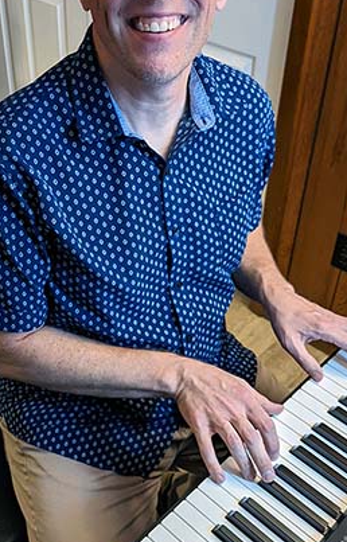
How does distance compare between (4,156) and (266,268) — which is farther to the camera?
(266,268)

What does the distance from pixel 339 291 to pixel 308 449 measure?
45.7 inches

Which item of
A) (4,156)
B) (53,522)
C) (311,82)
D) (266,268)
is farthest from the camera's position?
(311,82)

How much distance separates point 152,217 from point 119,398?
0.28 m

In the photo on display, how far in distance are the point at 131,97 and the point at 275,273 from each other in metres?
0.42

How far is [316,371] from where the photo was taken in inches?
34.7

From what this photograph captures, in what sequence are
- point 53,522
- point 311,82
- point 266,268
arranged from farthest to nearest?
point 311,82
point 266,268
point 53,522

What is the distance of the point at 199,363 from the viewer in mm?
868

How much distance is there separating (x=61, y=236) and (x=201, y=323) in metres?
0.31

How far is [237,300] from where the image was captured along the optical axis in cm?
219

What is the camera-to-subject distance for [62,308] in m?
0.90

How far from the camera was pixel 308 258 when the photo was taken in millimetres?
1904

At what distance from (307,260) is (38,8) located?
1.30m

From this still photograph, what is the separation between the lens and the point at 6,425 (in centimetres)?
102

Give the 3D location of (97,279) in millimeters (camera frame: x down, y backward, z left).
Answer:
(10, -869, 103)

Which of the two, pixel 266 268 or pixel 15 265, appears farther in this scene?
pixel 266 268

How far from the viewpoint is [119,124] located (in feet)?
2.76

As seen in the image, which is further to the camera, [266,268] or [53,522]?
[266,268]

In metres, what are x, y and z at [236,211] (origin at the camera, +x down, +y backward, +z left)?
(-0.10, -1.02, -0.10)

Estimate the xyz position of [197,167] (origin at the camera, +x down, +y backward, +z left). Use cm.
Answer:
(-16, -94, -4)

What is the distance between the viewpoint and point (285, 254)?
1.94 metres

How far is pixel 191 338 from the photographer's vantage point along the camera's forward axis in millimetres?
1016

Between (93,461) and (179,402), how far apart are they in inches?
8.4
